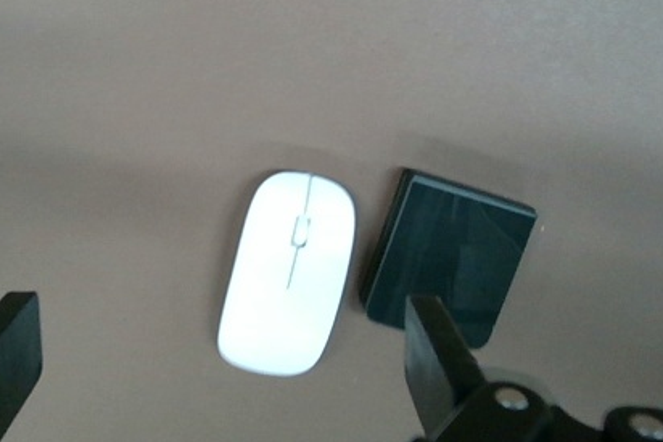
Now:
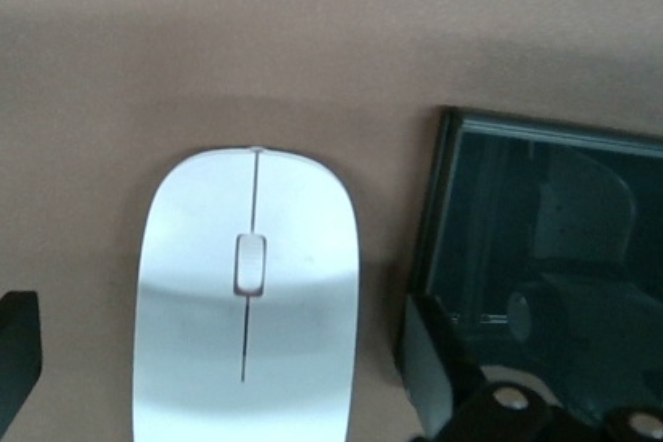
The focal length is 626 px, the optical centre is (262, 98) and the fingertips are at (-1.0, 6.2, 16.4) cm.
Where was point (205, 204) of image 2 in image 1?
[281, 198]
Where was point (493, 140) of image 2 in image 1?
[427, 189]
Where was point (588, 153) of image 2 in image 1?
[472, 202]
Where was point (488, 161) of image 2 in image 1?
[423, 200]
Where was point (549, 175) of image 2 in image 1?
[454, 213]
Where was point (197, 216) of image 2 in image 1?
[276, 203]
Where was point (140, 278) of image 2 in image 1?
[243, 232]
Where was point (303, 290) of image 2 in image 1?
[324, 249]
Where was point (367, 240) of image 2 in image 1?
[357, 232]
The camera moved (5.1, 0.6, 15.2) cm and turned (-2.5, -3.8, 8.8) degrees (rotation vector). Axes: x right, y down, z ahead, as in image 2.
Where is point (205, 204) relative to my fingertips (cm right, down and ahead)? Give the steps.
Same point in image 1: (281, 198)
Lens distortion: small
Corrected for the turn = (281, 198) rotated by (2.5, 3.8, -8.8) degrees = (335, 163)
Disparity in x = 335 - 205 = 130 px
Pixels from centre = 335 - 262 = 73 px
Depth = (focal length * move right - pixels from centre * move ahead) / disparity = (626 * 5.1 - 73 * 15.2) / 130 = (3192.6 - 1109.6) / 130 = 2083 / 130 = 16.0 cm
Right of the camera = (x - centre x) * depth / focal length = (205 - 262) * 16.0 / 626 = -1.5 cm
Down from the camera = (y - centre y) * depth / focal length = (204 - 98) * 16.0 / 626 = 2.7 cm
From the fingertips = (right, down, depth) - fingertips = (-1.5, 2.7, 16.0) - (-1.0, 6.2, 16.4) = (-0.5, -3.5, -0.4) cm
Between the fingers? no
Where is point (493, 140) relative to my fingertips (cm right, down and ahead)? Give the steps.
Same point in image 1: (427, 189)
Lens distortion: small, but there's too little parallax to triangulate reliably
Estimated depth ≈ 15.2 cm
Right of the camera = (x - centre x) * depth / focal length = (493 - 262) * 15.2 / 626 = 5.6 cm
Down from the camera = (y - centre y) * depth / focal length = (140 - 98) * 15.2 / 626 = 1.0 cm
From the fingertips = (right, down, depth) - fingertips = (5.6, 1.0, 15.2) - (-1.0, 6.2, 16.4) = (6.6, -5.2, -1.2) cm
Between the fingers? no
